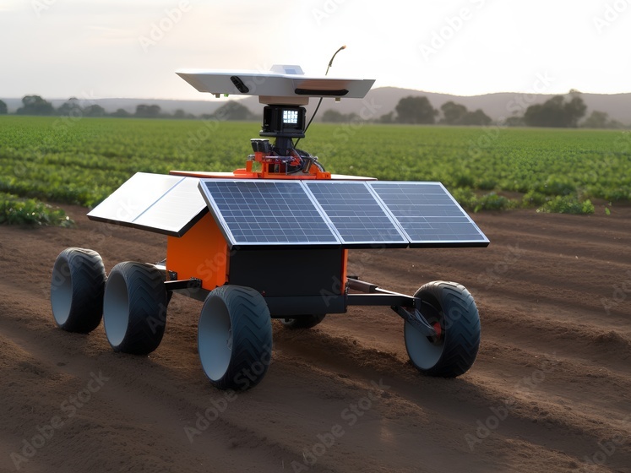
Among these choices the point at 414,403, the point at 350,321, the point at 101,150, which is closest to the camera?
the point at 414,403

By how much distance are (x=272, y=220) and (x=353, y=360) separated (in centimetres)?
199

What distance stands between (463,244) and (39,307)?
4940mm

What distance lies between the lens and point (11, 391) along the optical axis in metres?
6.45

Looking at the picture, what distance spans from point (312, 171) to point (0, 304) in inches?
154

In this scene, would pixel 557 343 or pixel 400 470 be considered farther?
pixel 557 343

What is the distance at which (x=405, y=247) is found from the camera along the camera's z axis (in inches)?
261

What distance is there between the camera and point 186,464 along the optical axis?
17.1ft

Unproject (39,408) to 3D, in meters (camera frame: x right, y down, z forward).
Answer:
(-2.05, 1.28, 6.14)

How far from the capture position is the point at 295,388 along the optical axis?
267 inches

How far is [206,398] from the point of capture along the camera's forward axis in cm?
642

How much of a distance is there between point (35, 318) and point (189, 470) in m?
4.24

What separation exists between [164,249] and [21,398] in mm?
7316

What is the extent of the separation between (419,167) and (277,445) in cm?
2904

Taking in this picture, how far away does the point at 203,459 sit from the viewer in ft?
17.6

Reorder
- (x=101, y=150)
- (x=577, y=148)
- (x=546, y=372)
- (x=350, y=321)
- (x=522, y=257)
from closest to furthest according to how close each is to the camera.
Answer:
1. (x=546, y=372)
2. (x=350, y=321)
3. (x=522, y=257)
4. (x=101, y=150)
5. (x=577, y=148)

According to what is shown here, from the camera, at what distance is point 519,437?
20.0 feet

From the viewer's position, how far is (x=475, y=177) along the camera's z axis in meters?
27.1

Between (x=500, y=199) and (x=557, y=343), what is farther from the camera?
(x=500, y=199)

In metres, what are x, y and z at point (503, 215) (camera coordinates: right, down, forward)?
(4.04, -0.45, 18.24)

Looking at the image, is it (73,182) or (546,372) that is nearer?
(546,372)

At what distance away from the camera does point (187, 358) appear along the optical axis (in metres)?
7.63

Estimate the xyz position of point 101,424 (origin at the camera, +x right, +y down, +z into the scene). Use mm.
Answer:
(-1491, 1312, 5780)
